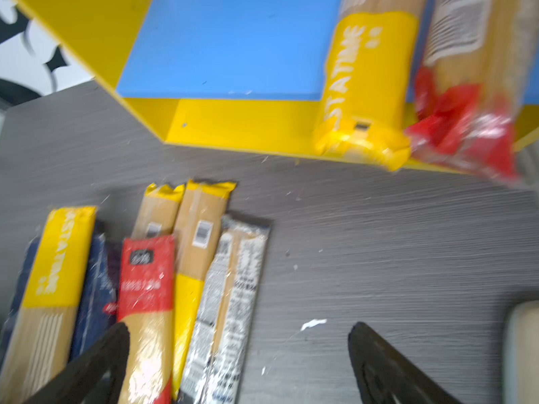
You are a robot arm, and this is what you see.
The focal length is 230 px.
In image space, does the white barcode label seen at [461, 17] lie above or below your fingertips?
In the photo, the white barcode label seen at [461, 17] is above the fingertips.
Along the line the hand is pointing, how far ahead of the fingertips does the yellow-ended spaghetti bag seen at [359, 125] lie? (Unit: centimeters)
12.2 centimeters.
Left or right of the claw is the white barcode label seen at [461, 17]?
Should be right.
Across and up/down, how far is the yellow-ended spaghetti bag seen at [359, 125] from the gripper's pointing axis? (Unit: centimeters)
Shift 9.5 centimeters to the right and 6.0 centimeters up.
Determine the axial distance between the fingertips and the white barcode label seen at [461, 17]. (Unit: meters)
Approximately 0.151 meters.
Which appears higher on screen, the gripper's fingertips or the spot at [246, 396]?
In the image, the gripper's fingertips appear higher than the spot at [246, 396].
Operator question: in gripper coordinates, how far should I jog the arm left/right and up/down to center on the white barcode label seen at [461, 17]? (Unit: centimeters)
To center the white barcode label seen at [461, 17] on the tool axis, the gripper moves 17.0 centimeters to the right and 12.9 centimeters up.
